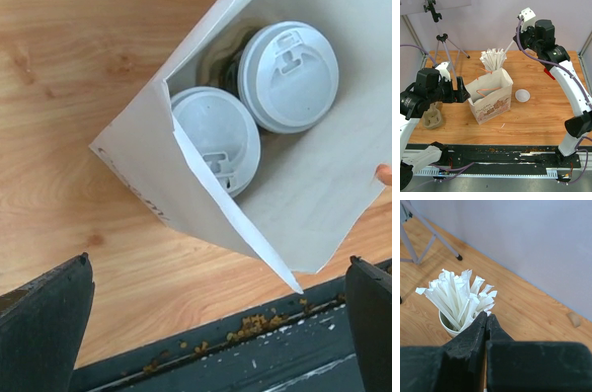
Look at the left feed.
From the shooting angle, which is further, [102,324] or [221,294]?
[221,294]

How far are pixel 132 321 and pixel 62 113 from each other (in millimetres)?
211

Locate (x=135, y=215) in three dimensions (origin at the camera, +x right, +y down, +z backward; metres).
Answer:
(-0.059, 0.019, -0.437)

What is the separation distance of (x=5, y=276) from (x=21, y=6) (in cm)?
24.3

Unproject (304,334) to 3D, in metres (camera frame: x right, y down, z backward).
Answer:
(0.126, 0.161, -0.494)

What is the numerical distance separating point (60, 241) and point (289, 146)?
22.8cm

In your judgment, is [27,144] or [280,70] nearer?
[280,70]

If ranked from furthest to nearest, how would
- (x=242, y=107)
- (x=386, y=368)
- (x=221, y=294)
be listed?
1. (x=221, y=294)
2. (x=242, y=107)
3. (x=386, y=368)

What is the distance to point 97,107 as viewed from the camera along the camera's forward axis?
426 millimetres

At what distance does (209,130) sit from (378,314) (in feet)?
0.768

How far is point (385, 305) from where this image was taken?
0.356 feet

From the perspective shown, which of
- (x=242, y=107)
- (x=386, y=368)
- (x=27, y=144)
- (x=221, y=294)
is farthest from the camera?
(x=221, y=294)

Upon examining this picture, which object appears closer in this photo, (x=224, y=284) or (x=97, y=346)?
(x=97, y=346)

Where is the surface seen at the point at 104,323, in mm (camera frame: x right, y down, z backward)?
(-90, 125, -428)

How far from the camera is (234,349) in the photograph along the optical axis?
0.469 metres

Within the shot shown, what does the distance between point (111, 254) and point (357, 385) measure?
33.8 centimetres

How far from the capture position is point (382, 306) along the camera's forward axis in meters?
0.111

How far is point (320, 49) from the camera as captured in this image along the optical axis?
0.353 meters

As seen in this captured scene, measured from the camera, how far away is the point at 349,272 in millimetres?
142

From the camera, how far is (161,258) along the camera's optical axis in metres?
0.445

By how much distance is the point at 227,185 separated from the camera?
33.3cm

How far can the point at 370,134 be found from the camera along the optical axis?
26.9 centimetres

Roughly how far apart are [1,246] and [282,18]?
0.323m
